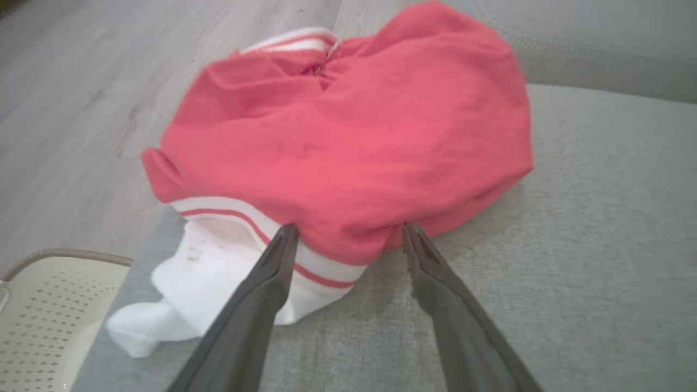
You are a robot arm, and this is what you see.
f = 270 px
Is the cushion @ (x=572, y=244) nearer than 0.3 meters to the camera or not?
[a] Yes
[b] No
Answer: a
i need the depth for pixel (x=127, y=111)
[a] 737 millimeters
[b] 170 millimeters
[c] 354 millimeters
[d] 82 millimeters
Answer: a
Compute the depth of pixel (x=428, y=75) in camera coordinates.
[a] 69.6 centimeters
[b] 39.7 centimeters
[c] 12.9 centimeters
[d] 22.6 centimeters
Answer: c
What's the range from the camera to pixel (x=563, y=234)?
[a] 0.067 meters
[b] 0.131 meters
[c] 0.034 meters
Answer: b
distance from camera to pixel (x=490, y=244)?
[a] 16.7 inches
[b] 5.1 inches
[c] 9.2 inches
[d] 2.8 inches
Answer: b
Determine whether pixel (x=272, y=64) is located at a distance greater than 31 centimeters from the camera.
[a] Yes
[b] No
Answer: b
